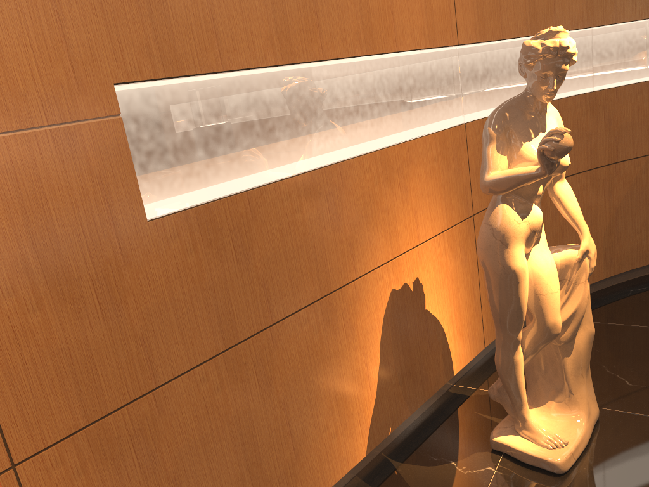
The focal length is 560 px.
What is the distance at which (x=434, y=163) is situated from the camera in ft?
9.32

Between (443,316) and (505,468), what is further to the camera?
(443,316)

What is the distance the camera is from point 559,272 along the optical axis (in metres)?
2.51

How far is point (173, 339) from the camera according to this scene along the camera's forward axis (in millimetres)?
1798

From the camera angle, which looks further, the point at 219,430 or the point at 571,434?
the point at 571,434

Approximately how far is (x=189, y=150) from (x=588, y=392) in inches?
85.5

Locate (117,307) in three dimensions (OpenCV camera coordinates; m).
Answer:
(-0.61, 0.19, 1.65)

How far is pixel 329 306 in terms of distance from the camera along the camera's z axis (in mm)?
2335

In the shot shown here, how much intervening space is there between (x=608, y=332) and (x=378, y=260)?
6.24ft

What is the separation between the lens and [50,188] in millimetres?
1489

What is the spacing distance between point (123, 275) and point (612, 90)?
3.50 m

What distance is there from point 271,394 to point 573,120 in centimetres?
278

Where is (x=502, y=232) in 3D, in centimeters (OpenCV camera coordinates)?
(71, -4, 225)

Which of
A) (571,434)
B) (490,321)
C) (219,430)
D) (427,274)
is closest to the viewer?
(219,430)

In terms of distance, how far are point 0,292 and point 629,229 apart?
4.06 meters

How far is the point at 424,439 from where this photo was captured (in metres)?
2.81

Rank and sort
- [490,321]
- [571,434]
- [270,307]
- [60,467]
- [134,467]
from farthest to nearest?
[490,321] → [571,434] → [270,307] → [134,467] → [60,467]

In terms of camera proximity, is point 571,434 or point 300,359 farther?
point 571,434

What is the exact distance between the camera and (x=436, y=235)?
9.55 ft

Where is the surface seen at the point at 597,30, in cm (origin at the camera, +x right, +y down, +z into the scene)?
(178, -139, 365)

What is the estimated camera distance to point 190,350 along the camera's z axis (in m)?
1.85

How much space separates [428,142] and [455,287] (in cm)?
82

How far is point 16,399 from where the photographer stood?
4.80 feet
